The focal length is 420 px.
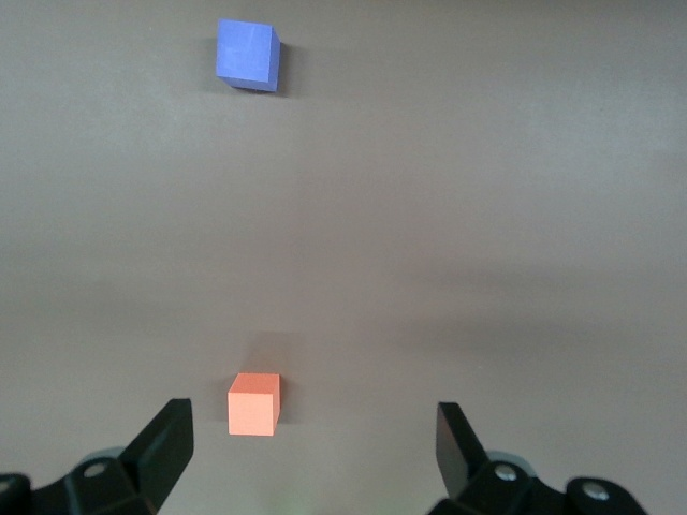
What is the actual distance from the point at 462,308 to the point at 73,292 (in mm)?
550

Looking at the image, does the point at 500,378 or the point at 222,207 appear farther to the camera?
the point at 500,378

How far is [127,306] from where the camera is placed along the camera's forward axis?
58.6 centimetres

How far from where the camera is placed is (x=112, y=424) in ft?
2.048

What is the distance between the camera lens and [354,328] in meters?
0.597

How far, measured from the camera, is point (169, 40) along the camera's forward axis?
51.3cm

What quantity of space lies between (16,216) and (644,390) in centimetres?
93.6

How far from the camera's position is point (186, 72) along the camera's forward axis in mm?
521

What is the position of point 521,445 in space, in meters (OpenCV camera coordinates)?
(0.272, 0.290, 0.641)

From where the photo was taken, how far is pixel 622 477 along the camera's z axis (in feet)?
2.146

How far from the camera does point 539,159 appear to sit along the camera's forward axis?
550 mm

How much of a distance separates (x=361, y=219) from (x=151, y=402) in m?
0.415

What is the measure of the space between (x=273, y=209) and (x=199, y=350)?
234 millimetres

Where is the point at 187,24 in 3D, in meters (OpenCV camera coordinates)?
(-0.197, -0.291, 0.510)

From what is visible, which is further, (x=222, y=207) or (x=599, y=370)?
(x=599, y=370)

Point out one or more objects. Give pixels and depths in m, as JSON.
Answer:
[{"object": "purple block", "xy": [248, 56], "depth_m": 0.463}, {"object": "orange block", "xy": [254, 403], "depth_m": 0.556}]

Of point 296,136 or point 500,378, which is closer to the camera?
point 296,136

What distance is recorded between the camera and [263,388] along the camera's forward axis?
0.571 m
